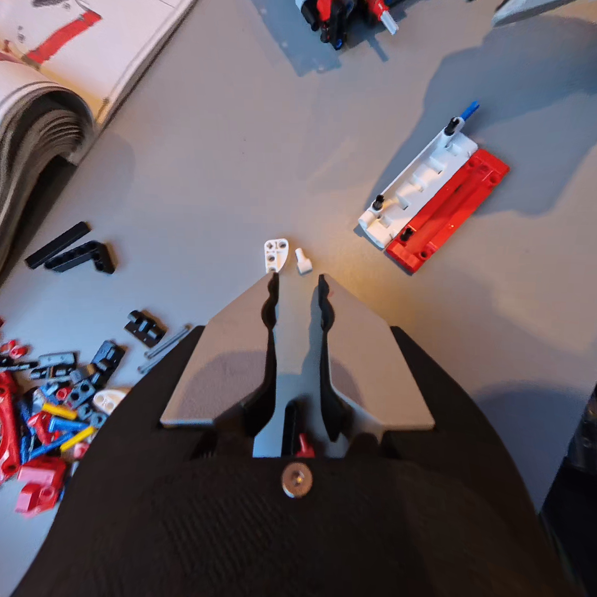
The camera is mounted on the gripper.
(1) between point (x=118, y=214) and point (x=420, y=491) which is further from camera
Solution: point (x=118, y=214)
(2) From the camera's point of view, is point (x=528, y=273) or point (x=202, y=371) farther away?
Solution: point (x=528, y=273)
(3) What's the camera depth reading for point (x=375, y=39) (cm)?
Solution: 18.4
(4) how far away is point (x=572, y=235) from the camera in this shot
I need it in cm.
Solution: 16.1
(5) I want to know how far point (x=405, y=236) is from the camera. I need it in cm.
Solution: 15.6
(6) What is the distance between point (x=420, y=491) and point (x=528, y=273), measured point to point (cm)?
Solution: 17.3
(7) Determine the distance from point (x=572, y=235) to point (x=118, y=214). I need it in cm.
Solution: 30.0
